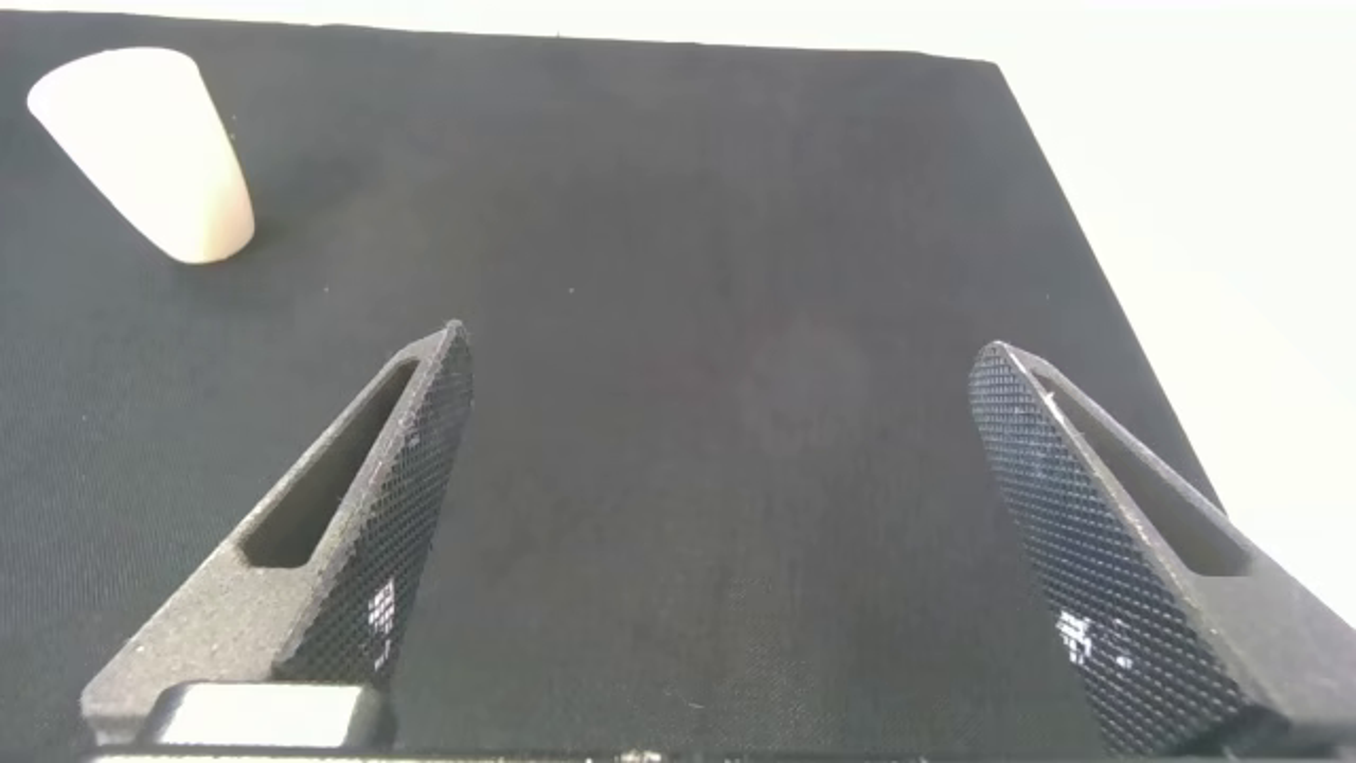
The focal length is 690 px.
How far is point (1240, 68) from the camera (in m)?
0.52
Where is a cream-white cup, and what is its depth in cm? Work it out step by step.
Location: (123, 109)
Endpoints: (104, 194), (211, 104)
Apparent size = sqrt((211 - 104)**2 + (194 - 104)**2) = 140 px
Real size ~ 7.7 cm
Depth = focal length * real size / apparent size = 690 * 7.7 / 140 = 38.0 cm
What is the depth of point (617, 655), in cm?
29.6
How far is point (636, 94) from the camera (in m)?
0.55
